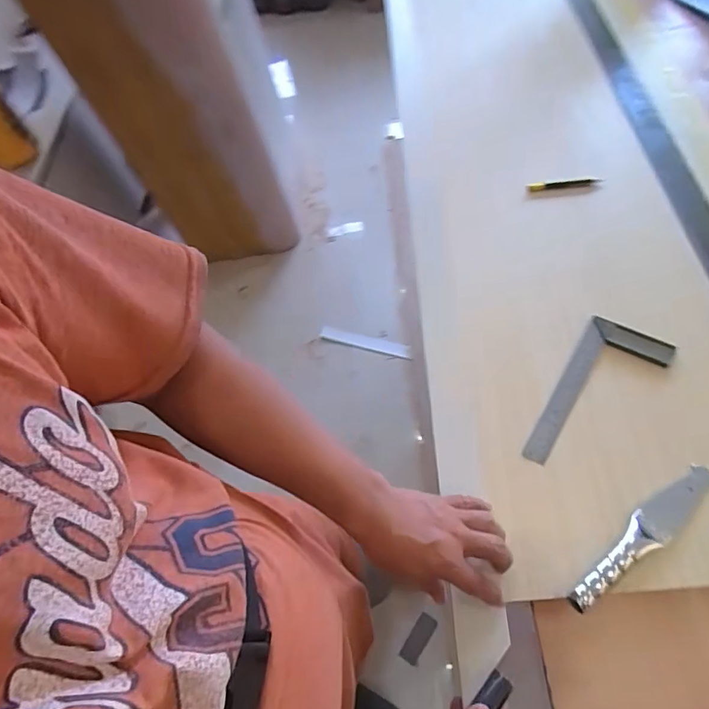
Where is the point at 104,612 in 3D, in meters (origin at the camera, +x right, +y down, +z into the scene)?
(-0.110, 0.118, 0.225)

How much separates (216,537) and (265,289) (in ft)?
5.71

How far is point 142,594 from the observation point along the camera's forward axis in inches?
9.76

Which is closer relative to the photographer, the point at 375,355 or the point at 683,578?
the point at 683,578

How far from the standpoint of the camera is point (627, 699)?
0.42 meters

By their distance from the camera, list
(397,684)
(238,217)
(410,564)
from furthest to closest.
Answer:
1. (238,217)
2. (397,684)
3. (410,564)

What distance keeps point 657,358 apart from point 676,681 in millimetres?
331

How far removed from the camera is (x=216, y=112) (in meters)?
1.40

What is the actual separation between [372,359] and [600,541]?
1.12m

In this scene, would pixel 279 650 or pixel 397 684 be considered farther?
pixel 397 684

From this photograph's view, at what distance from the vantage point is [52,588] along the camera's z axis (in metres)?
0.20

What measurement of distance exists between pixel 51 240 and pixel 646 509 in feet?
1.72

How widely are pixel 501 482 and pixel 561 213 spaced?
57.81 inches

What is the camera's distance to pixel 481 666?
413 mm

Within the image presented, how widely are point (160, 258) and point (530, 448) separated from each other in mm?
403

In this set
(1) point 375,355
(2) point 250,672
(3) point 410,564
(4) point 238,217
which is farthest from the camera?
(4) point 238,217

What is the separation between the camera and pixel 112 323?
293mm

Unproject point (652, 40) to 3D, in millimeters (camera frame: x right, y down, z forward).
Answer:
(558, -579, 851)

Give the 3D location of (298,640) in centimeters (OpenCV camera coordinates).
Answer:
(-3.4, 18.4, 30.5)

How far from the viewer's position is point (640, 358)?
20.82 inches

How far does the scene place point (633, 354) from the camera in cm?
53.2

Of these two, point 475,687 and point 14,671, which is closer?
point 14,671

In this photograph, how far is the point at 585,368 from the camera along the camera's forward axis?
1.753ft
